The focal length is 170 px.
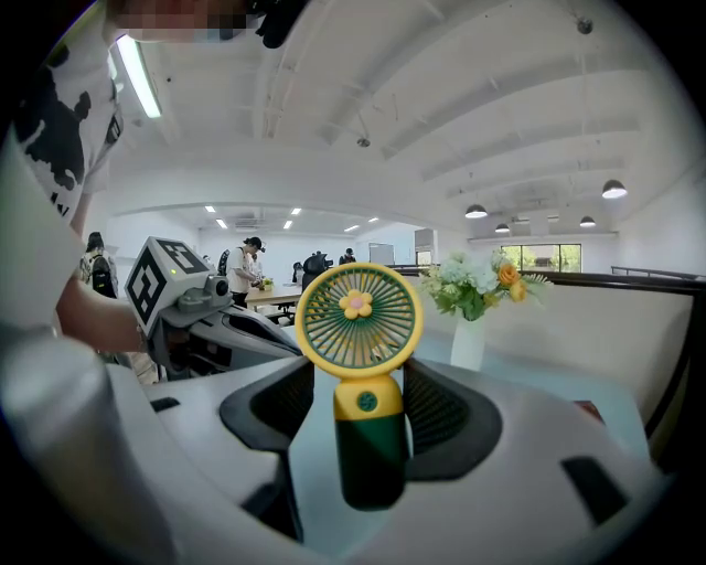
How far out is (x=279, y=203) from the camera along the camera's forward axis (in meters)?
2.510

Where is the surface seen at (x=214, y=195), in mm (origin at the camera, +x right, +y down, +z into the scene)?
(-2249, -1297, 1940)

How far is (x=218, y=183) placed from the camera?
76.64 inches

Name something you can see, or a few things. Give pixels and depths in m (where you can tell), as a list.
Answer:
- fan (359,320): 0.105 m
- handle (372,452)

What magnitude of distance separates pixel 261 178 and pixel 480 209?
4.305 meters

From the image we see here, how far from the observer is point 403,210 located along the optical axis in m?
3.926

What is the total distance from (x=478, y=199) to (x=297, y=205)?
497.3cm

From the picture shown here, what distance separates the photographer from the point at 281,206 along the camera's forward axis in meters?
2.626

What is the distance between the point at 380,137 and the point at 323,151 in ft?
3.786

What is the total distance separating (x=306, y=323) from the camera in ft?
0.345

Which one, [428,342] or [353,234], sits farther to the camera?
[353,234]

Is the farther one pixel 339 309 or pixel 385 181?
pixel 385 181

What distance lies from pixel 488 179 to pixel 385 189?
2.716m

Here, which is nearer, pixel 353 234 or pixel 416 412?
pixel 416 412

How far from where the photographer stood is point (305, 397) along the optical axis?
93 millimetres

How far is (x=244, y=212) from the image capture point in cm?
434.3

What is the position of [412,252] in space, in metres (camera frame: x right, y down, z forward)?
(1.743, -0.892, 5.311)

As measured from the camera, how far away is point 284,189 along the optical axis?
251.7cm
